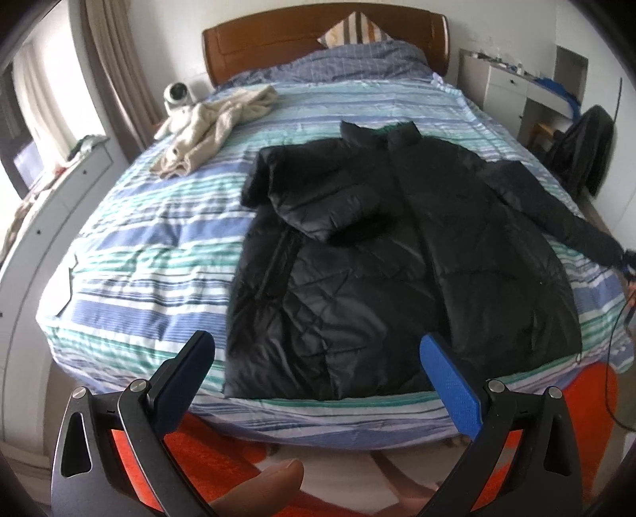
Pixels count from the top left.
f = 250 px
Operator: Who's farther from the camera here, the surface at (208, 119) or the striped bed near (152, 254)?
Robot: the surface at (208, 119)
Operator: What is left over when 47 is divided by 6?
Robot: The remainder is 5, since 6 times 7 is 42.
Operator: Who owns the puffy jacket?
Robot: I can't tell from the photo who owns it.
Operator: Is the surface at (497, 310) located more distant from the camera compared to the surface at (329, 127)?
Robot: no
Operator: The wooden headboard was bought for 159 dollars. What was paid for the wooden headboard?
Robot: It was bought for 159 dollars.
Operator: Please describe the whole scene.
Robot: This is a bedroom where a bed with a wooden headboard and striped covers has a dark puffy jacket spread out on it. White furniture stands on both sides, and there are curtains by a window on the left. A pair of gripper arms reaches in from the bottom of the view.
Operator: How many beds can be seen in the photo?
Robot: There is one bed.
